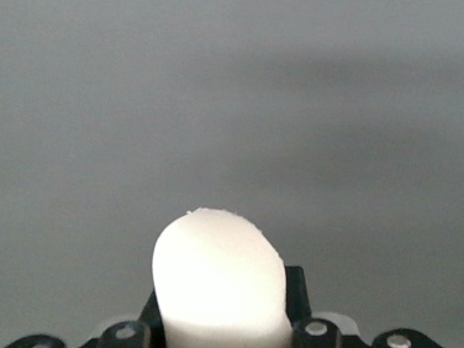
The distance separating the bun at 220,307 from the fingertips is 5 cm.
